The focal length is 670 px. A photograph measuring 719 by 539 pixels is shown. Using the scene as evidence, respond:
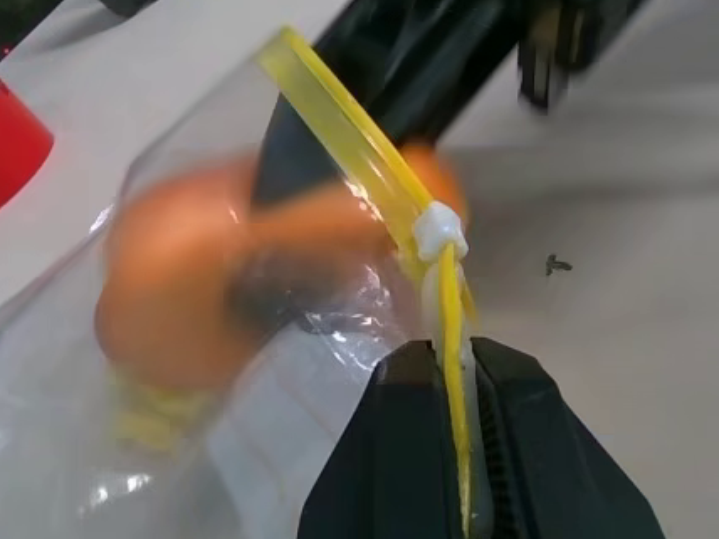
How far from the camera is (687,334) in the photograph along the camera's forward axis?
141 millimetres

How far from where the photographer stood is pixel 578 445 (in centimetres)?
6.9

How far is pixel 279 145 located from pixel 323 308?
0.120 feet

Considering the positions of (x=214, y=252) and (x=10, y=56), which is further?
(x=10, y=56)

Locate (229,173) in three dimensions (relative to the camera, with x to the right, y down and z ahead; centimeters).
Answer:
(-2.6, -1.9, 13.5)

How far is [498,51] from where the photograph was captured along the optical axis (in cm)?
13.9

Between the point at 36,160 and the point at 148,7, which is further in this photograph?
the point at 148,7

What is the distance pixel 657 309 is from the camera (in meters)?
0.15

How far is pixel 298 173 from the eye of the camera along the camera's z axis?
0.417ft

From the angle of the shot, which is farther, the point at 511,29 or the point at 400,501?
the point at 511,29

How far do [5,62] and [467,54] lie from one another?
0.65 m

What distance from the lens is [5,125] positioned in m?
0.40

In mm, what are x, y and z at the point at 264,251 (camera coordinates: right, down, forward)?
(-18, -3, 130)

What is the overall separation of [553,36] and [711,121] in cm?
7.7

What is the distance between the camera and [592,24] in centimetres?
12.4

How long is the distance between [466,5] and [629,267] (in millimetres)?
75

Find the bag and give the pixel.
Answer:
(68,457)

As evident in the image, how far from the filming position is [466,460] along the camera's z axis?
7.5cm
